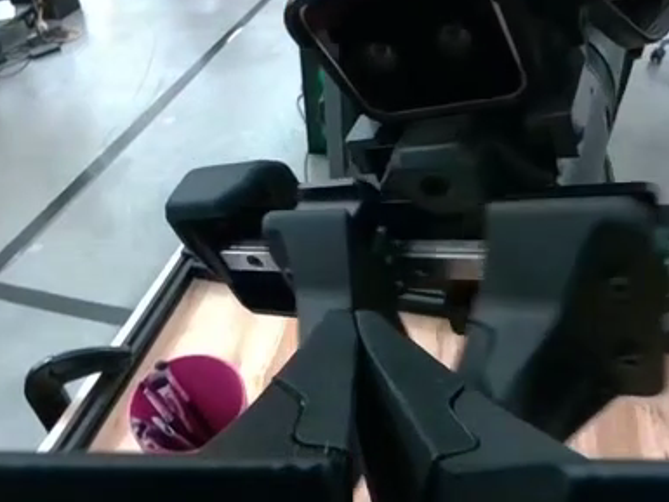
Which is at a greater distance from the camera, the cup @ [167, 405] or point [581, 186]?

The cup @ [167, 405]

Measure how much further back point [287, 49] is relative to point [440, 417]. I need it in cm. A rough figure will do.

332 centimeters

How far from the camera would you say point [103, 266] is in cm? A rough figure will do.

194 centimeters

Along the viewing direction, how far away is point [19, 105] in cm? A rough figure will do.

302 centimeters

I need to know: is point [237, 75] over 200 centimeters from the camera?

Yes

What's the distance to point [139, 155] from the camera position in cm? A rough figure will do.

253 centimeters

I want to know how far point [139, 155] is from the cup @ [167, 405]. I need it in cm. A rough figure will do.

235 centimeters

